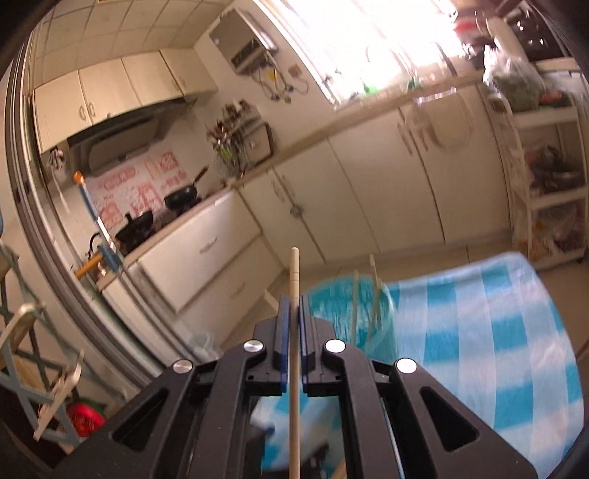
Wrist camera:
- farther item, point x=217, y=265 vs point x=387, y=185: Point x=217, y=265
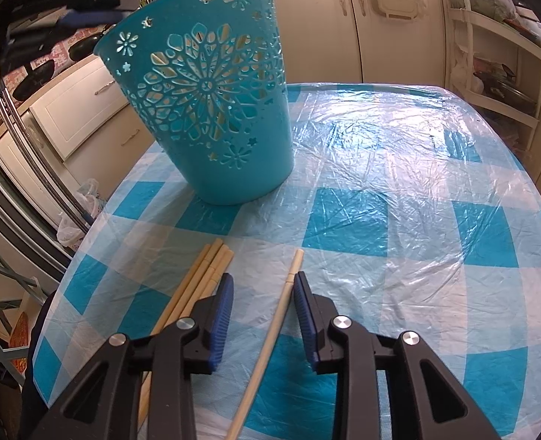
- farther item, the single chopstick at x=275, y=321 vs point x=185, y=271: Point x=185, y=271
